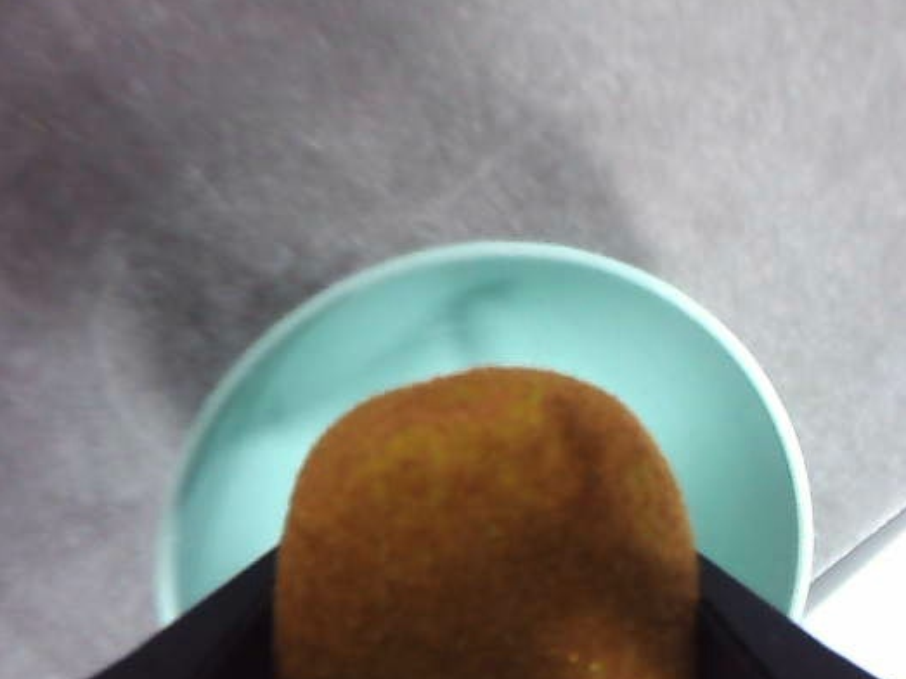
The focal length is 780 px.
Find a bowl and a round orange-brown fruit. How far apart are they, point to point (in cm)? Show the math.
Bowl: at (439, 310), depth ~ 16.8 cm
Round orange-brown fruit: at (489, 584), depth ~ 8.2 cm
Gap across the image ~ 3.6 cm
Depth gap = 16.8 - 8.2 = 8.6 cm
Straight-line distance = sqrt(gap across the image**2 + depth gap**2) = sqrt(3.6**2 + 8.6**2) = 9.3 cm
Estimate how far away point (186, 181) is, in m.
0.18
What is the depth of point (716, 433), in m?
0.16
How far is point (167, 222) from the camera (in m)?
0.18
